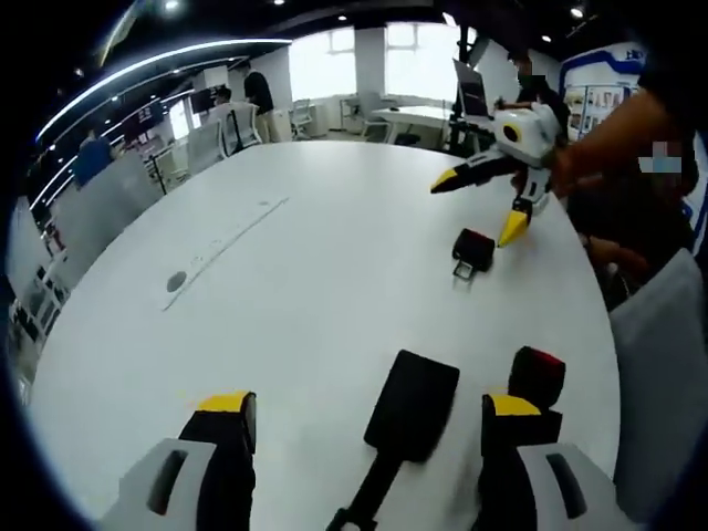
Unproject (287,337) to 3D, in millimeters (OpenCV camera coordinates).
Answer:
(-72, 52, 207)

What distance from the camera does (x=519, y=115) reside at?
175 mm

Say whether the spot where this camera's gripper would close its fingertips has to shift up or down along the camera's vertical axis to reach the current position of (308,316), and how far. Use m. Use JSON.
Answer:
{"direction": "up", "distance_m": 0.024}

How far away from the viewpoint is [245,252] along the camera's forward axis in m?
0.296

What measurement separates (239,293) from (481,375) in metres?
0.267

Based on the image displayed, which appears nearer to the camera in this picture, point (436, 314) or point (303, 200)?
point (436, 314)

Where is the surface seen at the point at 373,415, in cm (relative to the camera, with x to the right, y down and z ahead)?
(0.6, 8.9, 13.8)

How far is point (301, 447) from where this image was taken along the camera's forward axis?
5.51 inches

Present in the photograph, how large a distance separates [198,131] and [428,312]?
229.5 cm

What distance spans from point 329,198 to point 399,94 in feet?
14.509

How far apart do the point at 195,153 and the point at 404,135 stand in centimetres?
216.2

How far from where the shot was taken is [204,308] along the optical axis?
231 millimetres

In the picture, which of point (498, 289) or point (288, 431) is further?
point (498, 289)

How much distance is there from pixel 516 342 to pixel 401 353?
12.8cm

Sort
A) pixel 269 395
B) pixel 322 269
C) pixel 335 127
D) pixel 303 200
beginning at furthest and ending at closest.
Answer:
pixel 335 127 → pixel 303 200 → pixel 322 269 → pixel 269 395

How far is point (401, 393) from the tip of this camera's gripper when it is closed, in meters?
0.039

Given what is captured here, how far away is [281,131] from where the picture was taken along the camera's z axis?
2.584 meters

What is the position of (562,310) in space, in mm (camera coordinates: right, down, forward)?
(248, 35, 213)

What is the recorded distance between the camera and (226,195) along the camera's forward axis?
449 millimetres

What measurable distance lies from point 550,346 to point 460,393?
0.400 feet

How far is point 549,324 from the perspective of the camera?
0.202 m

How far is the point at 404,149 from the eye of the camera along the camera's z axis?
0.622 metres

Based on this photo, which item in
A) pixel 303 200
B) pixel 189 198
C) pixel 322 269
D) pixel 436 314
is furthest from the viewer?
pixel 189 198

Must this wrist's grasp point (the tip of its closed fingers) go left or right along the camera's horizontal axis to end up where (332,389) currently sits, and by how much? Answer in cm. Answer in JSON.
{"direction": "left", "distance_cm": 2.9}

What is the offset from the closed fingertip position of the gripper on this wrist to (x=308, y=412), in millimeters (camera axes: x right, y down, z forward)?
(-48, 44, 45)

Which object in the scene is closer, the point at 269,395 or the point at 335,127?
the point at 269,395

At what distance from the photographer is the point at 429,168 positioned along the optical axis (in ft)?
1.653
